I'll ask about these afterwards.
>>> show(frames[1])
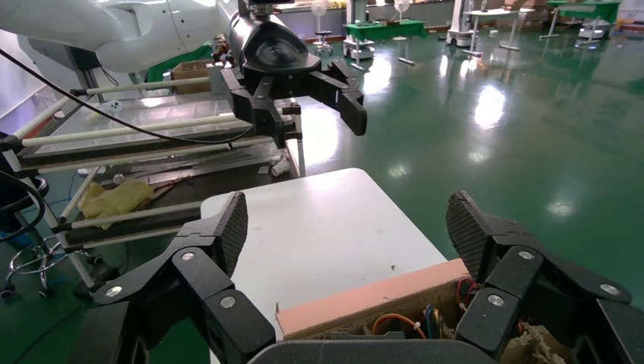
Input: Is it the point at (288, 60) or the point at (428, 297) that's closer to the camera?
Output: the point at (288, 60)
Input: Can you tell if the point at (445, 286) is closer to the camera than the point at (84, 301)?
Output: yes
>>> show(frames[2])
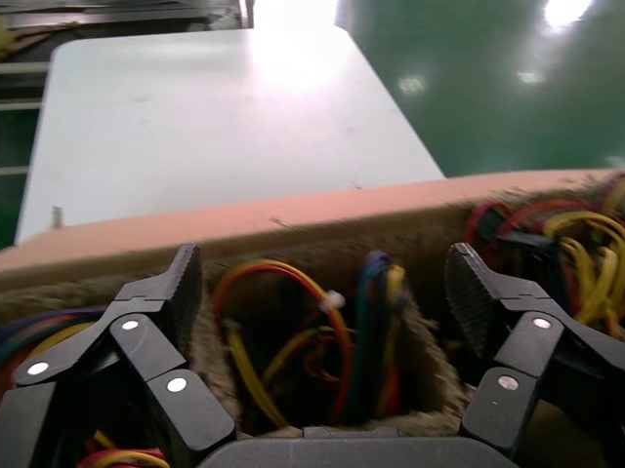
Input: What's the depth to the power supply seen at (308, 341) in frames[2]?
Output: about 20.1 cm
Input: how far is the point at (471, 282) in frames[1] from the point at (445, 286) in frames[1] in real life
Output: about 3.4 cm
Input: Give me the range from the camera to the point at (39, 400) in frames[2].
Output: about 7.9 cm
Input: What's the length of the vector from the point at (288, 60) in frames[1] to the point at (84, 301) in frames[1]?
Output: about 168.1 cm
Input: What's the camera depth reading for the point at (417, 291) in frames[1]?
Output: about 42.7 cm
